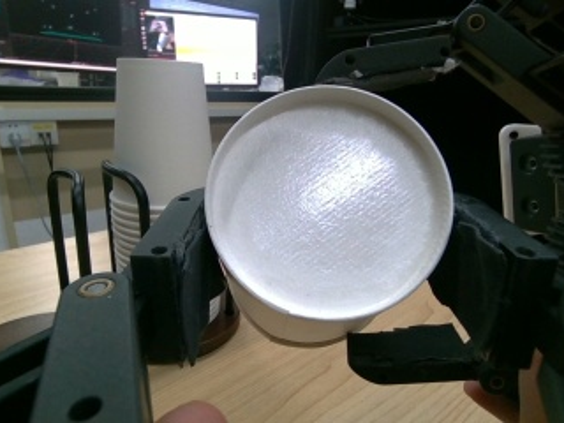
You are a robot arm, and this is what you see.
Of pixel (x=212, y=37) and pixel (x=140, y=117), the camera is farther from pixel (x=212, y=37).
Along the camera's viewing axis, pixel (x=127, y=203) is 24.7 cm out.
The z-distance from the camera to pixel (x=191, y=259) is 8.1 cm.
Pixel (x=268, y=22) is farther from the camera than pixel (x=434, y=304) by 184.1 cm.
The z-distance from the camera to pixel (x=506, y=62) is 12.4 cm.
